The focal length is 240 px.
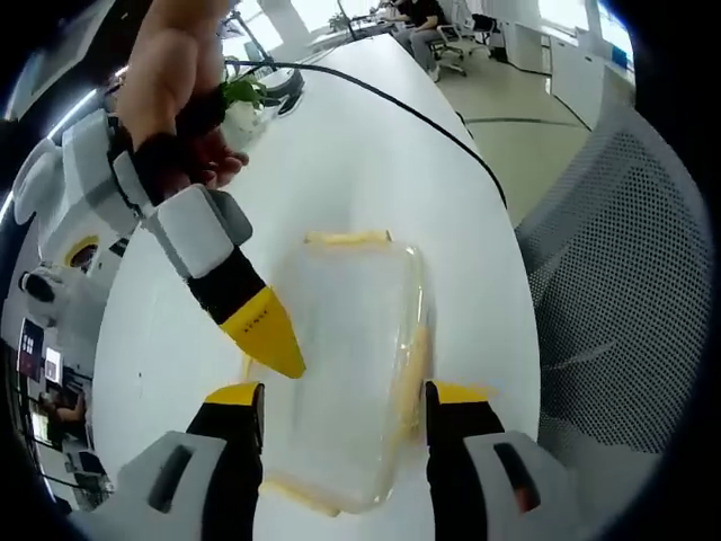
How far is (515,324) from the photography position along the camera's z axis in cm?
16.3

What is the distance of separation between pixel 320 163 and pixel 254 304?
31.2 centimetres

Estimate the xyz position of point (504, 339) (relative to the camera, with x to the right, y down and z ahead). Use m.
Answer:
(0.121, 0.054, 0.162)

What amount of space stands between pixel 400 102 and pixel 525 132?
159.2 cm

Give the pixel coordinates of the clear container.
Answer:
[349,361]

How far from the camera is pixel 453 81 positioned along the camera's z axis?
5.498 ft

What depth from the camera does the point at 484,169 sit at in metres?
0.239

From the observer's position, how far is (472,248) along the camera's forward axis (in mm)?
205

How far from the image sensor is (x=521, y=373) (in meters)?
0.144

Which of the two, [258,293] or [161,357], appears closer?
[258,293]

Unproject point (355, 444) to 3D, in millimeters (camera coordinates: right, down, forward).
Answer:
(0, 144, 163)

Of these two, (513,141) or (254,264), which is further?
(513,141)

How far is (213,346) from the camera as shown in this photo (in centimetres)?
26.1

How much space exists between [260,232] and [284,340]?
25.2cm

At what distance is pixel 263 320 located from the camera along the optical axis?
98 millimetres

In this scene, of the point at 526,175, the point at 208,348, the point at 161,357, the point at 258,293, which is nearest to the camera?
the point at 258,293

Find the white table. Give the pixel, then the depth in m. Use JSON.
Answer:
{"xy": [361, 158], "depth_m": 0.318}

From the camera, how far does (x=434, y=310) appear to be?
0.194m

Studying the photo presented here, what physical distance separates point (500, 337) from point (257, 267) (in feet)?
0.924
